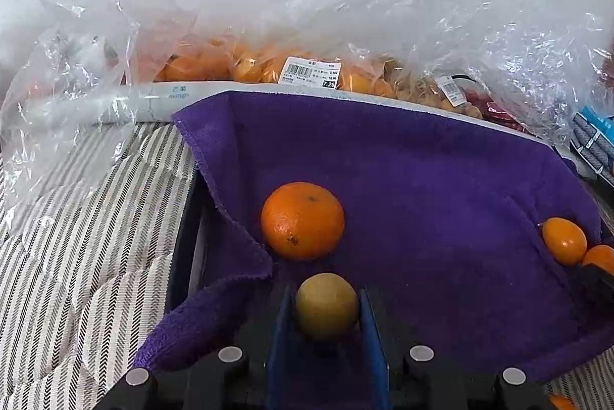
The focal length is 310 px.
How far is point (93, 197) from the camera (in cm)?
16.6
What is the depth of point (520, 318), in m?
0.154
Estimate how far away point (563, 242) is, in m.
0.178
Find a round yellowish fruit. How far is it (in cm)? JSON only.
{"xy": [326, 305], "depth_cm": 11.0}
